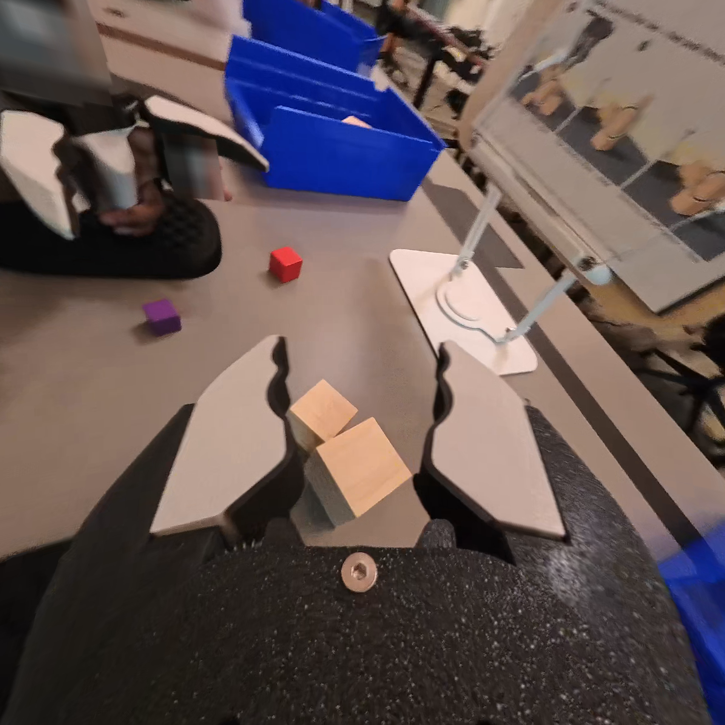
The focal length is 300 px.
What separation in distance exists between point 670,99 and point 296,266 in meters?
0.331

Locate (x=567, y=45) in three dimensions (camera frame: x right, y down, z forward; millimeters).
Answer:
(186, -287, 276)

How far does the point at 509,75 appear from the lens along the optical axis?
316mm

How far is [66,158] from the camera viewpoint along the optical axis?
185mm

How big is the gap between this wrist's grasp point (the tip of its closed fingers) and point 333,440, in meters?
0.092

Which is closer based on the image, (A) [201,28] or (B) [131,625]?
(B) [131,625]

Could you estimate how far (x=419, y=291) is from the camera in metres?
0.417

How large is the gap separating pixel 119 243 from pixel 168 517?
31.2 cm

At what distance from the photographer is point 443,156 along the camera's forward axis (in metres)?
0.777

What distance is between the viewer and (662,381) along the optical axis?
1.873 m

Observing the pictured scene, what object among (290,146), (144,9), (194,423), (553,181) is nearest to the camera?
(194,423)

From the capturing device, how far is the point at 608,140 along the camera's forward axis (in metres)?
0.250

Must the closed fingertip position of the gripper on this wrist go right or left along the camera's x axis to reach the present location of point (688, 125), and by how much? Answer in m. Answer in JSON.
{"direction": "right", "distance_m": 0.231}

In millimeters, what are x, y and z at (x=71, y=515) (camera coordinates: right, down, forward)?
(-172, 91, 180)

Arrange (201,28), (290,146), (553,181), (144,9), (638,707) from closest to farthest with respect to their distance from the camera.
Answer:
(638,707), (553,181), (290,146), (144,9), (201,28)

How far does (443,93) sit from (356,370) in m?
5.359

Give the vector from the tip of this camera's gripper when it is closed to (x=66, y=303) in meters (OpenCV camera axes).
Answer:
(-0.242, -0.039, 0.104)

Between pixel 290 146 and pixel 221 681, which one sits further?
pixel 290 146

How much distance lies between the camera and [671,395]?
70.93 inches

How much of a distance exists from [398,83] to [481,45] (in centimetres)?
241.8

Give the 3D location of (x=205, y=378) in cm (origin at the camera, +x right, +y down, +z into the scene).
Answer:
(-13.0, 1.3, 25.4)

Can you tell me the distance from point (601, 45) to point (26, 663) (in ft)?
1.480

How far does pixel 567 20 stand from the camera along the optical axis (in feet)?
0.904

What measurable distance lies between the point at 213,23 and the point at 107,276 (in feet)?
2.693

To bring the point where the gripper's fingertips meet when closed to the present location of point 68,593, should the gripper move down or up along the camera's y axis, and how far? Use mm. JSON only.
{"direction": "down", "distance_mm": 47}

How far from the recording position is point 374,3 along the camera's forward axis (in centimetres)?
470.6

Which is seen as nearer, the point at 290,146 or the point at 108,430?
the point at 108,430
